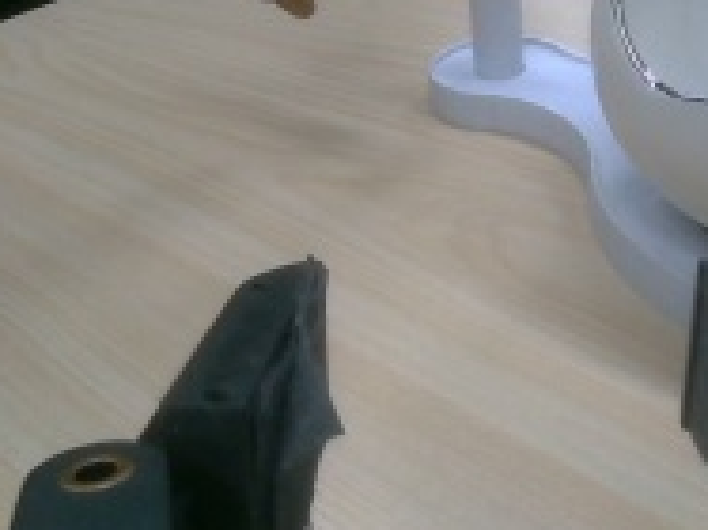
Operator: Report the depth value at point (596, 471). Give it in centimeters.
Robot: Point (596, 471) sits about 18.5 centimeters away.
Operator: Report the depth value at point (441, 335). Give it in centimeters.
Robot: Point (441, 335) sits about 23.0 centimeters away.
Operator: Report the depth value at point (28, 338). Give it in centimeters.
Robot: Point (28, 338) sits about 25.9 centimeters away.
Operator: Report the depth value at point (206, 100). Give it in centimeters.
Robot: Point (206, 100) sits about 37.6 centimeters away.
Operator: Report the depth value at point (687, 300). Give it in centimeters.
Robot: Point (687, 300) sits about 21.3 centimeters away.
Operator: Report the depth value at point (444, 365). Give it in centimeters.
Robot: Point (444, 365) sits about 22.0 centimeters away.
